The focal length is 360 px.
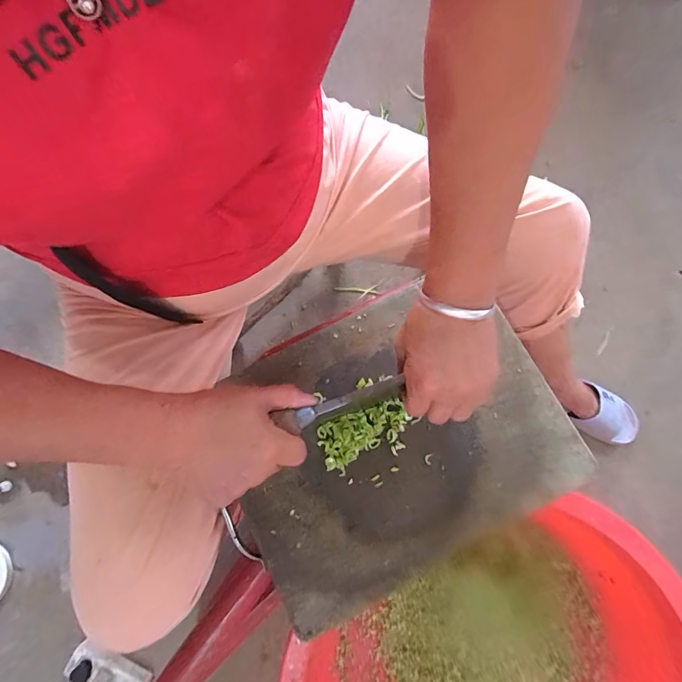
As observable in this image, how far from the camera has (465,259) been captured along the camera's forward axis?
0.27m

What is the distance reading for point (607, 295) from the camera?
854mm

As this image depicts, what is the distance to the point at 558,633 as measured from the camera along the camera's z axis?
28.25 inches

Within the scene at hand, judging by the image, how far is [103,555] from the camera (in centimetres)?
31.3

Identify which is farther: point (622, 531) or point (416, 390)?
point (622, 531)

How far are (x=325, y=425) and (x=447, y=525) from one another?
0.16m

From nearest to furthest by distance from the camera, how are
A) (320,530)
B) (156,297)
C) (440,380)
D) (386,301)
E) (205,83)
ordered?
1. (205,83)
2. (440,380)
3. (156,297)
4. (320,530)
5. (386,301)

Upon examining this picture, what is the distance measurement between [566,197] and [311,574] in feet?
1.69

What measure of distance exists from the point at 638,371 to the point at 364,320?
75.4 cm

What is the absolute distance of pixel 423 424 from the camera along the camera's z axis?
0.40 meters

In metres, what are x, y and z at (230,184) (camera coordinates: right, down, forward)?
(-0.078, -0.110, 0.257)

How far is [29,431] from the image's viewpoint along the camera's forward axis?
23.4 cm

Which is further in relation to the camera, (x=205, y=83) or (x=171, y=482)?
(x=171, y=482)

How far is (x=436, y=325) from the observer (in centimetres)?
30.2

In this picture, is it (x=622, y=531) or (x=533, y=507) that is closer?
(x=533, y=507)

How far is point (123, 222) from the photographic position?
234 mm

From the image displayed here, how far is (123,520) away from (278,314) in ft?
1.78

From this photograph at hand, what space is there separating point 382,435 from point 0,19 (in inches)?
15.01

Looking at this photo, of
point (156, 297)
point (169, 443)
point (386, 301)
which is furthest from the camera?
point (386, 301)

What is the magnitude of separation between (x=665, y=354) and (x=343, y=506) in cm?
85.5

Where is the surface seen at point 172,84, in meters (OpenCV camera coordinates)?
(-0.076, -0.116, 0.165)

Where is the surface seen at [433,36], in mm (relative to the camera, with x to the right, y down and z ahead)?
(57, -189, 226)

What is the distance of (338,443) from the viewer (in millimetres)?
394
